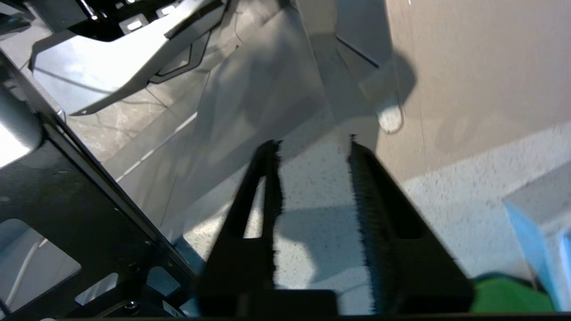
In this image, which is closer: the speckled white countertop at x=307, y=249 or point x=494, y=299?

speckled white countertop at x=307, y=249

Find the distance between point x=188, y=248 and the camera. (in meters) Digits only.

0.267

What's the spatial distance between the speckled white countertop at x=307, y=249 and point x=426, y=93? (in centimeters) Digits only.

17.2

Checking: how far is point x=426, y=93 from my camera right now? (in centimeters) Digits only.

19.3

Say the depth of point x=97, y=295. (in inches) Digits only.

8.1

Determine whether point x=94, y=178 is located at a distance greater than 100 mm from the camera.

Yes

